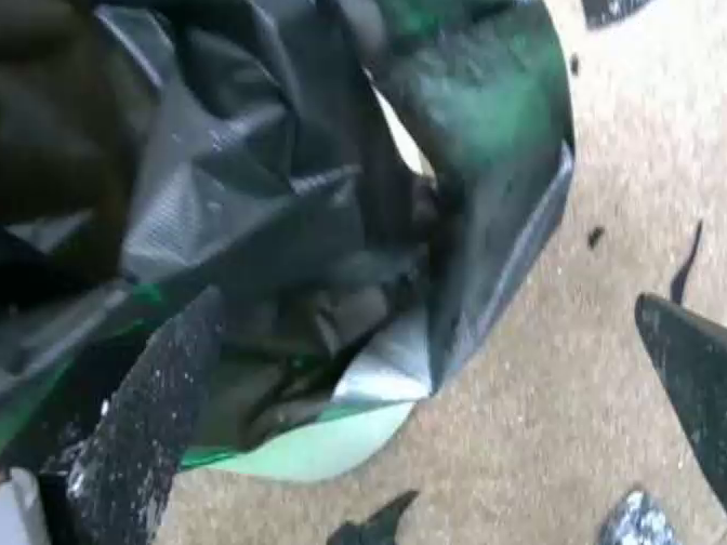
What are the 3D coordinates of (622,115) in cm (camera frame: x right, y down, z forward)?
(20.1, -9.1, 39.4)

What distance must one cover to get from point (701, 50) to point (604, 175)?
0.108 meters

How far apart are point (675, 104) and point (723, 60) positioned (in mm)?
44

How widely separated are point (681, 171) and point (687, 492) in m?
0.169

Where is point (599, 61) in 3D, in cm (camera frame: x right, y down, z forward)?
(19.2, -12.9, 41.4)

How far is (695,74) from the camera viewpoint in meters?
0.384

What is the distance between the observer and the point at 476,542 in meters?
0.359

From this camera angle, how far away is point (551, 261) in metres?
0.382

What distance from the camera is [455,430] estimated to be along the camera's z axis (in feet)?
1.251

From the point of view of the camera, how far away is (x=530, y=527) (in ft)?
1.146

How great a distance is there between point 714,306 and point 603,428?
0.097 meters

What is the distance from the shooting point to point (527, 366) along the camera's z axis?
37.2 cm

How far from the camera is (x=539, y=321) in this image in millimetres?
376

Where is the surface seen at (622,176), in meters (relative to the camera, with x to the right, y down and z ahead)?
(0.194, -0.054, 0.381)

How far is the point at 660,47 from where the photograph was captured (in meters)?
0.400

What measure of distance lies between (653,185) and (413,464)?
0.235 m

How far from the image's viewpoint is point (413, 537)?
375mm

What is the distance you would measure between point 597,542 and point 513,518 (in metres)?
0.055
